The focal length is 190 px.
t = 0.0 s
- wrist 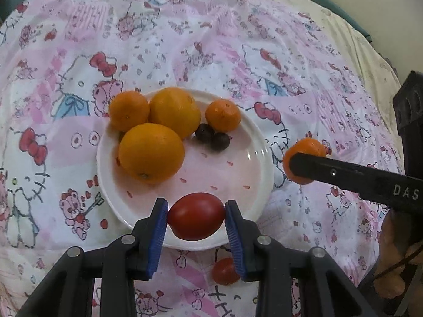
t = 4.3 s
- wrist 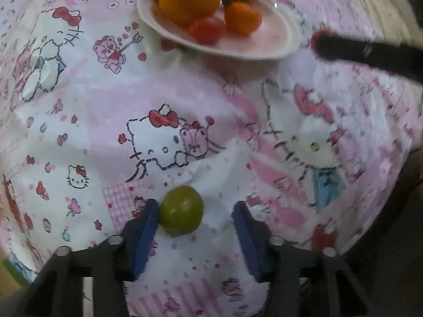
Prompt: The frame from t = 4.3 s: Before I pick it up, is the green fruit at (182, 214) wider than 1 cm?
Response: Yes

